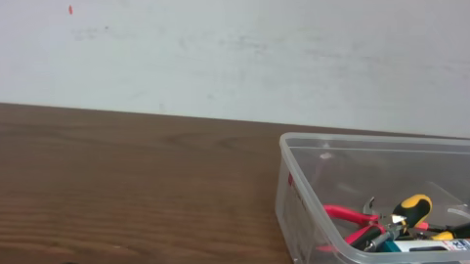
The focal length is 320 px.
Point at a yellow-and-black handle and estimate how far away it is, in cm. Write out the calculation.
Position in the image: (414, 208)
Endpoints: (406, 199), (423, 220)
Size in pixels = √((423 - 406)² + (220 - 199)²) = 27 px
Real size ≈ 2.9 cm
Distance from the camera = focal length · real size / size in pixels = 320 · 2.9 / 27 = 34.4 cm
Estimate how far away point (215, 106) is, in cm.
60.7
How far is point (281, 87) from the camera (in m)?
0.598
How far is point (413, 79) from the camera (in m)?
0.613
